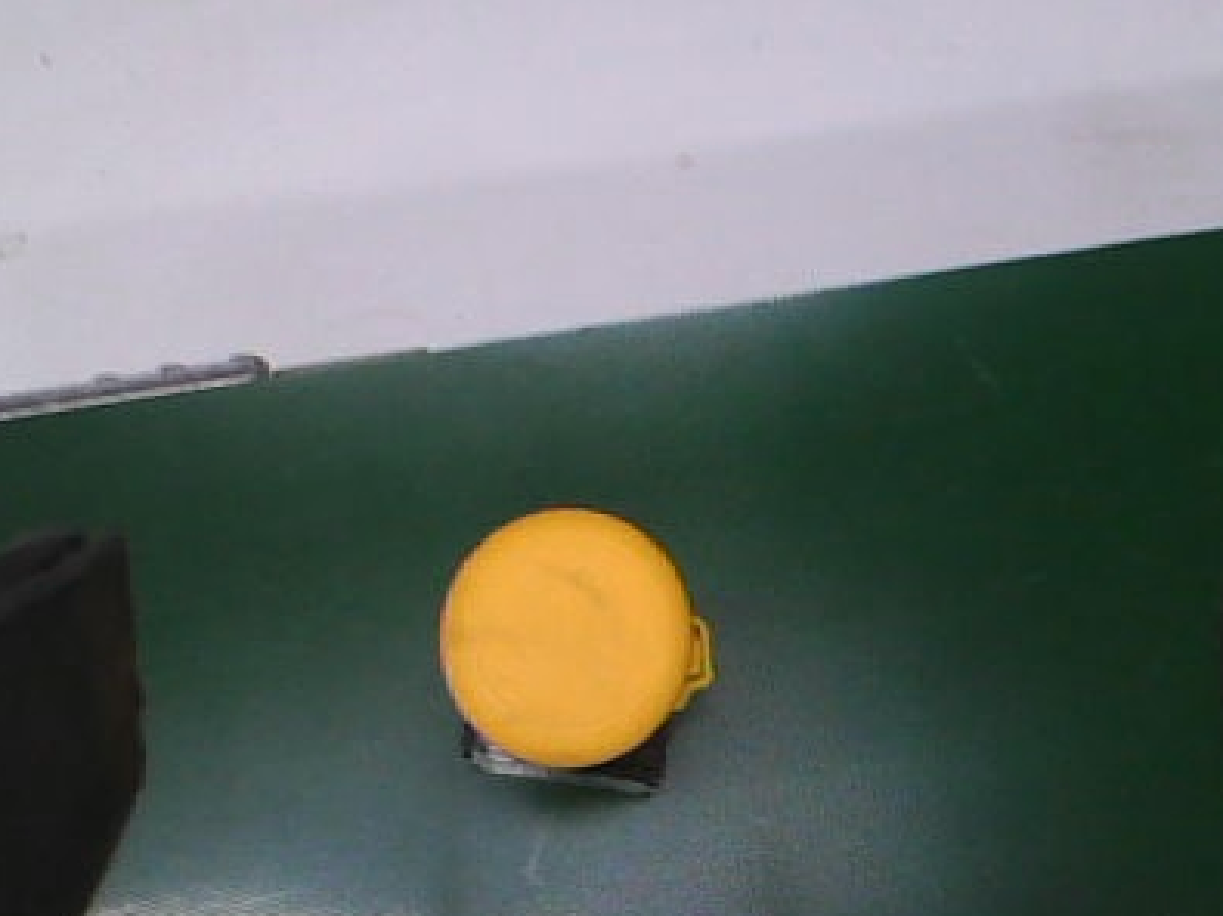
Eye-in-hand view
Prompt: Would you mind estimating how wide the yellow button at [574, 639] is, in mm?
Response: 40 millimetres.

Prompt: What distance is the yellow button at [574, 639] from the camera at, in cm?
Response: 23.5 centimetres.

